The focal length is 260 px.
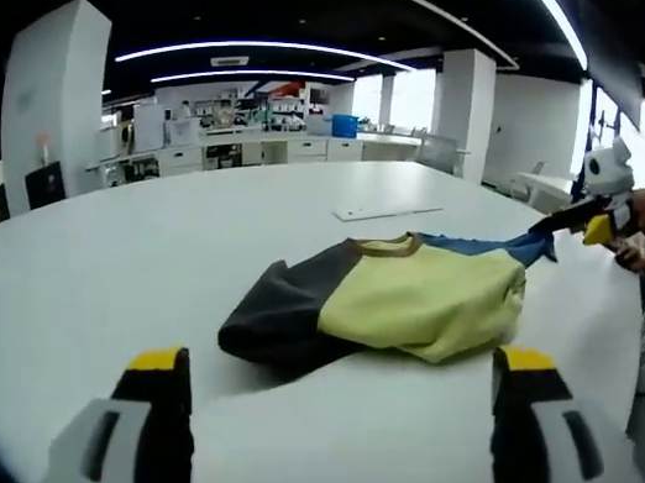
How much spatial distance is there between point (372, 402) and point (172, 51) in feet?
20.257

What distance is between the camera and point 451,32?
281.1 centimetres

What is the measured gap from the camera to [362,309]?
0.790 feet

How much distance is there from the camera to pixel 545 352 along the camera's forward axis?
19.4 cm

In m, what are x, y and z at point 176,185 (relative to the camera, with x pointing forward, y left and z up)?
(0.737, 0.476, 0.179)

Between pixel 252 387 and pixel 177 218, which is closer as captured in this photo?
pixel 252 387

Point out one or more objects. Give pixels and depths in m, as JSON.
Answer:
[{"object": "garment", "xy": [396, 308], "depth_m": 0.239}]

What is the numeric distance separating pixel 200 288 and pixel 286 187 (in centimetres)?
46.9

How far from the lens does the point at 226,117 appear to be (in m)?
4.931

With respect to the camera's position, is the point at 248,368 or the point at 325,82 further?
the point at 325,82

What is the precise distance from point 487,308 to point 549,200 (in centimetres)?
238.5

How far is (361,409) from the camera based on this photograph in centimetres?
17.2

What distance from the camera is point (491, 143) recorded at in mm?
4269

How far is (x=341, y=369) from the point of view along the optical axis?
208 mm

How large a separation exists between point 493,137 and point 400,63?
2786 millimetres

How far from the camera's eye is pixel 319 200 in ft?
2.007

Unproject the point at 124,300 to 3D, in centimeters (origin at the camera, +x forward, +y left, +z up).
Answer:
(25.8, 25.7, -7.5)
